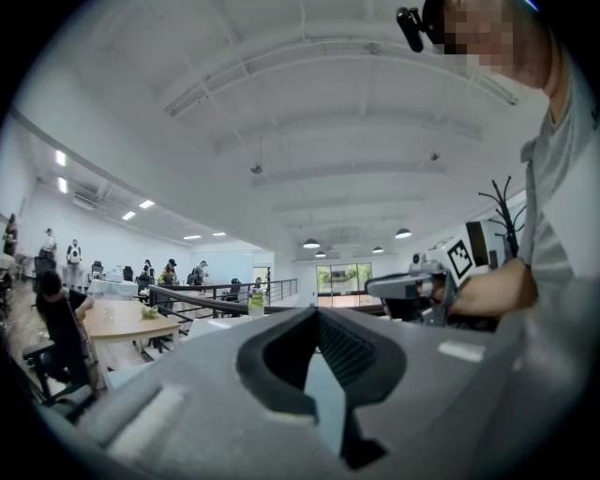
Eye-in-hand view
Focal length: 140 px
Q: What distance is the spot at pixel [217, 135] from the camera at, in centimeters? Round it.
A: Estimated at 223 centimeters.
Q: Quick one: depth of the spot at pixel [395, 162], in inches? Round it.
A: Maybe 123 inches.
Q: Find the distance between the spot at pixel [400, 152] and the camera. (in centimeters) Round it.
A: Depth: 279 centimeters.
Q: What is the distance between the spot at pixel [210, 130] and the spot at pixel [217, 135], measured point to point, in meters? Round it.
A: Roughly 0.18 meters in a straight line.
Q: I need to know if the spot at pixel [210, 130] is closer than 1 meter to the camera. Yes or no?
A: No.
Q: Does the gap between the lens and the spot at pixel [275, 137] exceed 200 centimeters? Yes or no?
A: Yes.
